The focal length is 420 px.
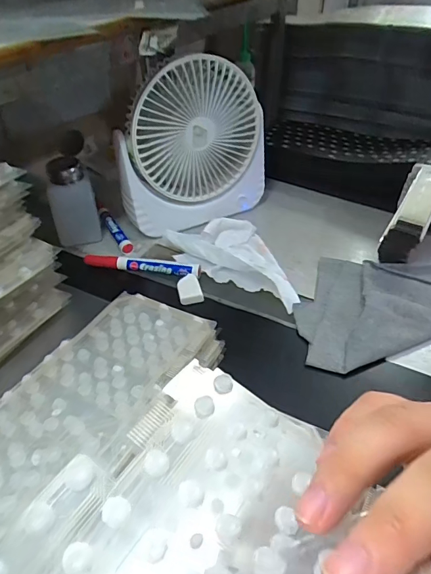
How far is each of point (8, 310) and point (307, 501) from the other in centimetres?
34.0

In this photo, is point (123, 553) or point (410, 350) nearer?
point (123, 553)

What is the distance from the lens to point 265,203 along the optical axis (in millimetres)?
636

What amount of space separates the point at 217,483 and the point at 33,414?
20.0 cm

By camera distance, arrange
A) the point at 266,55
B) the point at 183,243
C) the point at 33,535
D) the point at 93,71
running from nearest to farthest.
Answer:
the point at 33,535, the point at 93,71, the point at 183,243, the point at 266,55

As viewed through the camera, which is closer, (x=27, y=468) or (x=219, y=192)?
(x=27, y=468)

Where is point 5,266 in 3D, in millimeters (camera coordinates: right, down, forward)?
(-185, -18, 371)

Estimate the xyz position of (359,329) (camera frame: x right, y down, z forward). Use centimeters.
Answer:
(13.7, 4.0, 40.1)

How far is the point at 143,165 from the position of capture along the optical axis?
1.630 feet

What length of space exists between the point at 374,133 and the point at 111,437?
631 mm

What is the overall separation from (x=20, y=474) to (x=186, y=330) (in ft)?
0.56

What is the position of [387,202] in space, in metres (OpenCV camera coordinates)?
(0.240, -0.118, 0.588)

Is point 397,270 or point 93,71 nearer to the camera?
point 93,71

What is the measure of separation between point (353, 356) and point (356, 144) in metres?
0.41

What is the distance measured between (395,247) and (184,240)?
248 mm

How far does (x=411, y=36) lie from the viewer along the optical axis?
66.0cm

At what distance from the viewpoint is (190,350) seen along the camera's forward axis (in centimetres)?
36.9

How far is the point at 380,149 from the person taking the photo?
0.64 metres

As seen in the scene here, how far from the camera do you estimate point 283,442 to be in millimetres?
205

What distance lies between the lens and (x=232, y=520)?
0.17 m

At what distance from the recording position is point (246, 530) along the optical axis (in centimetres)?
16.8

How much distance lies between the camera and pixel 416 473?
0.13 meters

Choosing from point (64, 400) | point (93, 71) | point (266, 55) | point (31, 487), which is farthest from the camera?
point (266, 55)
